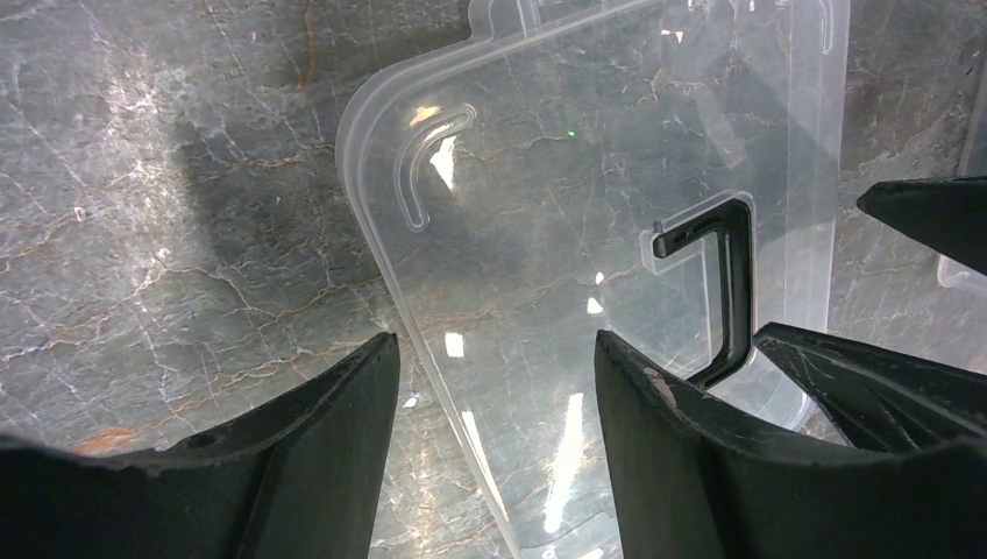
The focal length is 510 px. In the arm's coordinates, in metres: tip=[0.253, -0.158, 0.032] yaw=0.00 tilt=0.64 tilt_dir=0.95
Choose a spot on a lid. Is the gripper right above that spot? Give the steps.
Lid: at (553, 139)
Going straight down, the gripper lands at: (466, 311)
Offset right in the image ≈ 0.030 m
Offset up in the image ≈ 0.055 m
Image right, in the arm's axes = (cos(yaw), sin(yaw)) = (cos(0.00), sin(0.00)) = (1.000, 0.000)
Image up, in the arm's axes = (-sin(yaw), cos(yaw)) = (0.000, 1.000)
Move = offset right × image right + offset up × image up = 0.030 × (1.000, 0.000) + 0.055 × (0.000, 1.000) = (0.030, 0.055) m
Target = tip + move = (0.253, -0.158) + (0.030, 0.055) = (0.283, -0.103) m
Distance to move = √(0.030² + 0.055²) = 0.063 m
Lined up (within 0.02 m)? 0.063 ≥ 0.02, so no
